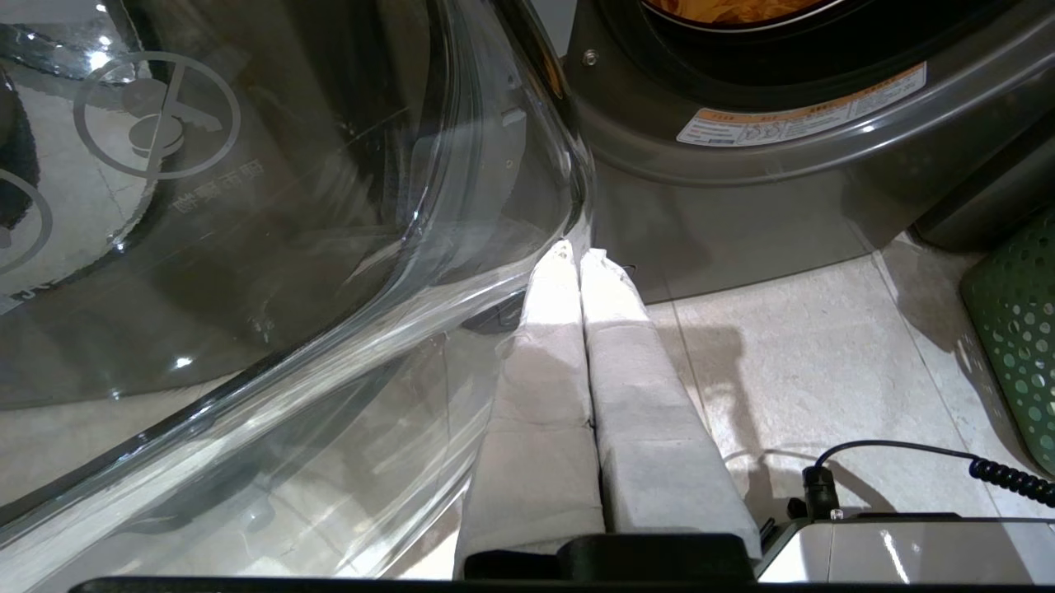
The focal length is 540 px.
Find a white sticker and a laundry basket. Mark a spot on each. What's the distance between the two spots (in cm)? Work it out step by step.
White sticker: pixel (715, 128), depth ≈ 52.3 cm
Laundry basket: pixel (1009, 285), depth ≈ 73.1 cm
Offset in the image plane ≈ 50.5 cm
Depth offset = 73.1 − 52.3 = 20.8 cm
Total distance = √(offset in the image plane² + depth offset²) = √(50.5² + 20.8²) = 54.6 cm
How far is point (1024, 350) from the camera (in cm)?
71.3
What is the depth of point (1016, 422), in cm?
73.8
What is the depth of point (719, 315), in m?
0.817
